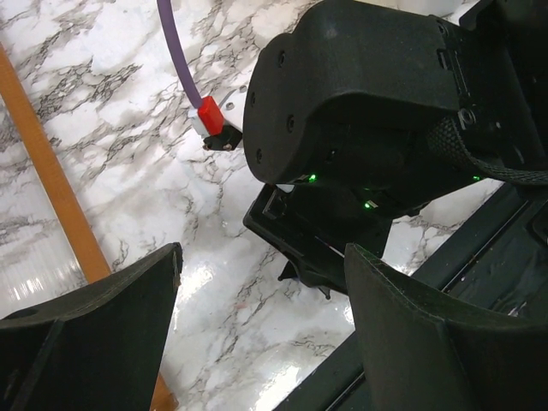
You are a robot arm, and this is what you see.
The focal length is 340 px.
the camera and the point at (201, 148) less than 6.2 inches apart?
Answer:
nope
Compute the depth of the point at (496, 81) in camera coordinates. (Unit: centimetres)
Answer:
around 13.2 centimetres
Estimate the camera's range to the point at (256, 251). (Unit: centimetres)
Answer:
around 34.4 centimetres
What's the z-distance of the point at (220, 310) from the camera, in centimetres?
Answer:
around 32.6 centimetres
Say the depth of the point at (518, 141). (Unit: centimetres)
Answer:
around 12.6 centimetres
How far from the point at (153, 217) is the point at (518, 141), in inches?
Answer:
around 12.2 inches
